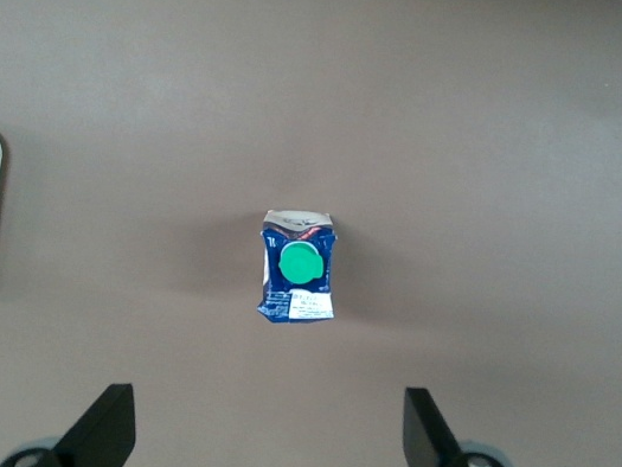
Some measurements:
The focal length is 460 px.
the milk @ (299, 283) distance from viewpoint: 37 cm
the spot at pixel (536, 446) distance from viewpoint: 59 cm
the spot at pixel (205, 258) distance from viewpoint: 56 cm
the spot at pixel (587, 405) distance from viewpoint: 59 cm
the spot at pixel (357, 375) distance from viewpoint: 58 cm
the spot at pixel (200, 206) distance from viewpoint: 56 cm
